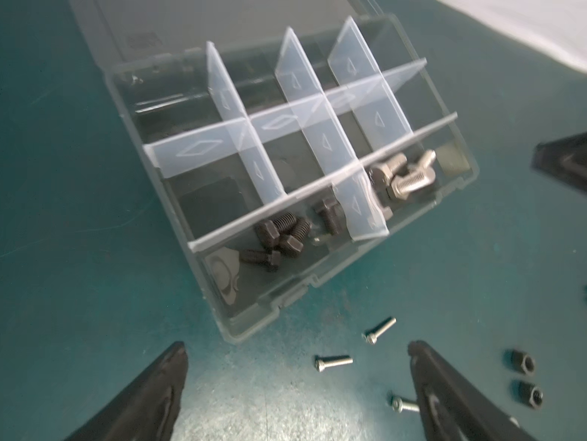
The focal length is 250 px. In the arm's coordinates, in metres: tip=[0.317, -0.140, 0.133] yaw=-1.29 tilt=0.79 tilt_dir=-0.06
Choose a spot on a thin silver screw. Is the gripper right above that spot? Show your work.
Thin silver screw: pixel (385, 325)
Going straight down, the gripper lands at: (258, 332)
Error right in the image ≈ 0.132 m
Error up in the image ≈ -0.007 m (measured parallel to the ground, though from here the point appears above the landing spot)
Image right, in the arm's axes = (cos(yaw), sin(yaw)) = (cos(-1.29), sin(-1.29)) = (0.277, -0.961)
Image up, in the arm's axes = (-sin(yaw), cos(yaw)) = (0.961, 0.277)
Move = error right × image right + error up × image up = 0.132 × (0.277, -0.961) + (-0.007) × (0.961, 0.277) = (0.030, -0.129) m
Goal = tip + move = (0.317, -0.140) + (0.030, -0.129) = (0.347, -0.269) m
Distance to move = √(0.030² + (-0.129)²) = 0.132 m
Lined up (within 0.02 m)? 0.132 ≥ 0.02, so no
